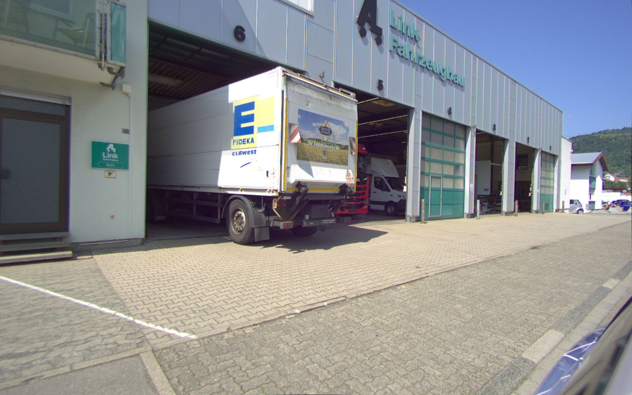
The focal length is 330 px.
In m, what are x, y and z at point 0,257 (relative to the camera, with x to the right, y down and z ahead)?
(-4.86, 0.96, 5.10)

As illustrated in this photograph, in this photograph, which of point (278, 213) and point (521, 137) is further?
point (521, 137)

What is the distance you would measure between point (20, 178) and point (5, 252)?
49.4 inches

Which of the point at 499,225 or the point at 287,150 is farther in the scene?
the point at 499,225

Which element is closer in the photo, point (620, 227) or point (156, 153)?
point (156, 153)

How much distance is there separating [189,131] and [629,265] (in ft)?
36.6

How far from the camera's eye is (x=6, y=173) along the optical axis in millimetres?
5655

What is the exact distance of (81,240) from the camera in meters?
6.29

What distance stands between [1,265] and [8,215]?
1.10 metres

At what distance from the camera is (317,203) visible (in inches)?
304

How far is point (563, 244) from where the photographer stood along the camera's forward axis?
10.0m

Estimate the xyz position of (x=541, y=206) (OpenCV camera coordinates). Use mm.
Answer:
(17343, 962, 24700)

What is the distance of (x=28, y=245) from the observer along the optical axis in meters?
5.49

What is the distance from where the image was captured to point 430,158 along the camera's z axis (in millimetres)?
15096

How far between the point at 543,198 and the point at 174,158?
90.4 feet

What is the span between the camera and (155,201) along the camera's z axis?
10615mm

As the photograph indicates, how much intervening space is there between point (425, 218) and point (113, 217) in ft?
36.9

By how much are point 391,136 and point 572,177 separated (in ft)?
59.1

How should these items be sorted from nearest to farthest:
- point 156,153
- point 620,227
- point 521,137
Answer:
point 156,153
point 620,227
point 521,137

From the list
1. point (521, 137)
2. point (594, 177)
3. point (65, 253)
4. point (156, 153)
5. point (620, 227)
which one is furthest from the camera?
point (594, 177)

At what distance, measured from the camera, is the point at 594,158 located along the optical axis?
35.9m

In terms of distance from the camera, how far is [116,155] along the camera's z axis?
21.7 ft

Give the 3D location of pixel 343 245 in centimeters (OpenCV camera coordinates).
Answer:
(76, 121, 791)
